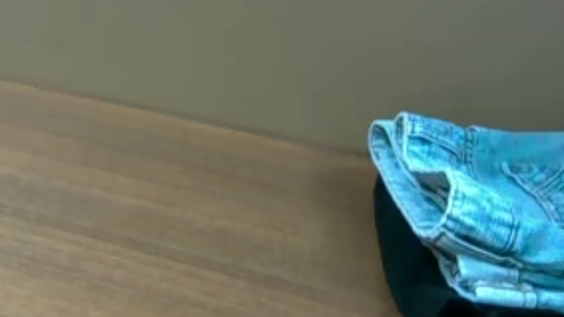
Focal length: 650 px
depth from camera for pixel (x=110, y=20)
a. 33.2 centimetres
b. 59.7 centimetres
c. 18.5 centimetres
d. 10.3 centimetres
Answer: b
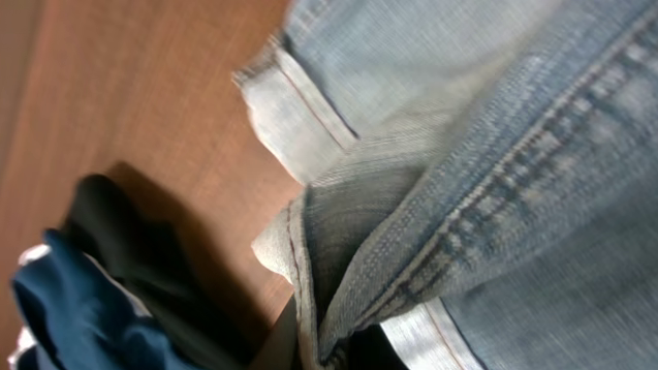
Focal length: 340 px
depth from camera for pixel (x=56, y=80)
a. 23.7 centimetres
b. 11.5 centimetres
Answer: a
